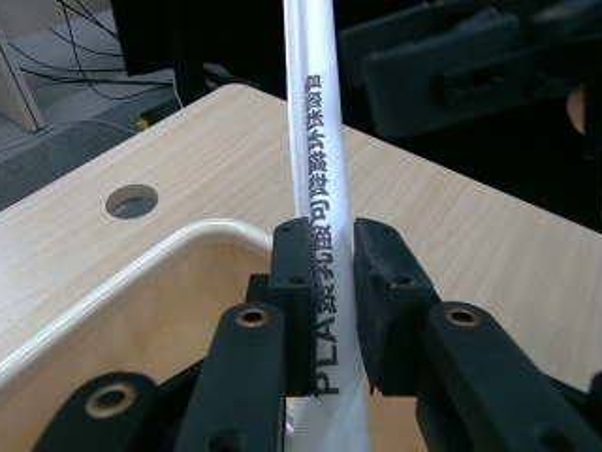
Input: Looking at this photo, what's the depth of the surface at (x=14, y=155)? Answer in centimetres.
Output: Around 143.3 centimetres.
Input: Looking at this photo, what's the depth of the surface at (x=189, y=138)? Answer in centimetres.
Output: Around 47.9 centimetres.
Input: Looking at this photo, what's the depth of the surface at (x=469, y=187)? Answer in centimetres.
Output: Around 44.7 centimetres.
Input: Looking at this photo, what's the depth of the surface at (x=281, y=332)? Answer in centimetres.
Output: Around 6.8 centimetres.
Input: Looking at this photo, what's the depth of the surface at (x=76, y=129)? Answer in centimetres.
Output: Around 155.1 centimetres.
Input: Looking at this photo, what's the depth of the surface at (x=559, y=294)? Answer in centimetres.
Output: Around 35.9 centimetres.
